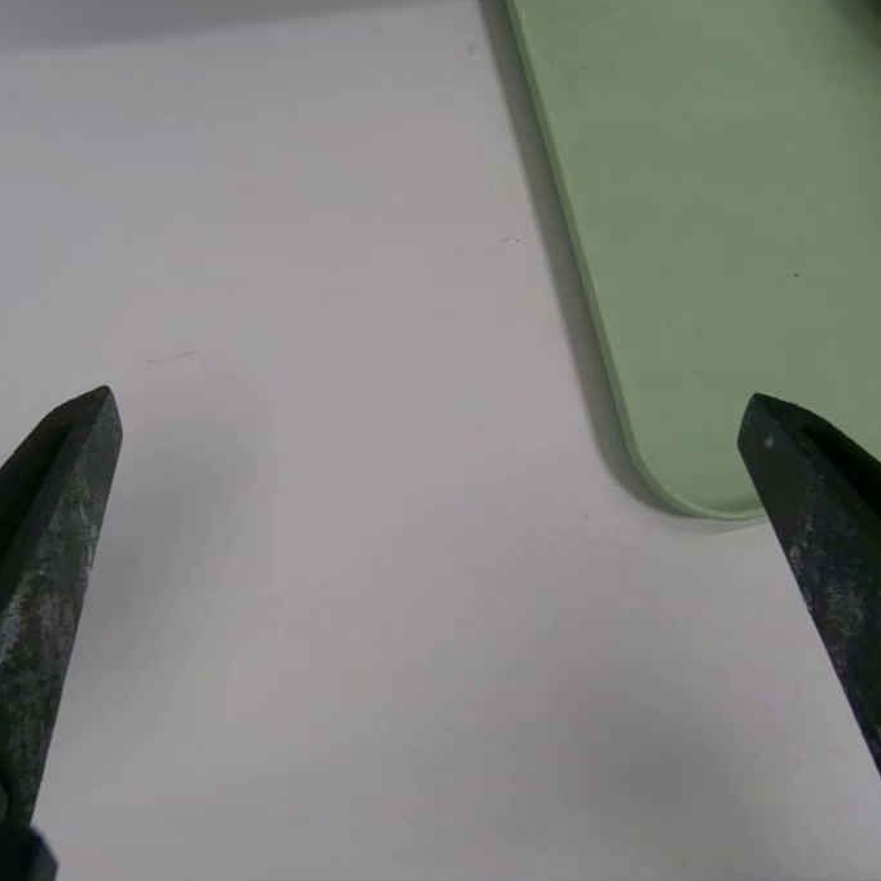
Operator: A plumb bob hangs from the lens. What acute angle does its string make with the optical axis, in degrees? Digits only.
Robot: 17
